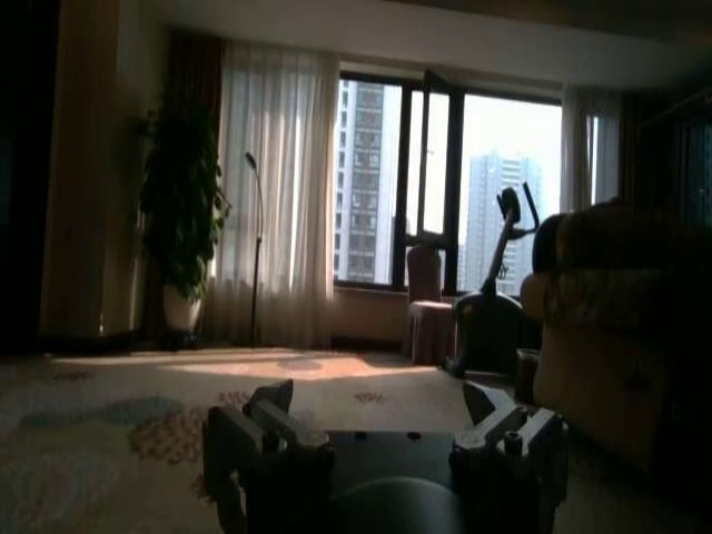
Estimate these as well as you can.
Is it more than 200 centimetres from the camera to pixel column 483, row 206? yep
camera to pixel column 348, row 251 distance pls approximately 398 centimetres
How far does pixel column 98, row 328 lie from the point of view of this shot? approximately 271 centimetres
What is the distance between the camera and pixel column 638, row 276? approximately 140 centimetres
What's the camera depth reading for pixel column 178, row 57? approximately 357 centimetres
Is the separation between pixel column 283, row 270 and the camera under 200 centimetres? nope
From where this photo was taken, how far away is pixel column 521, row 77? approximately 383 centimetres
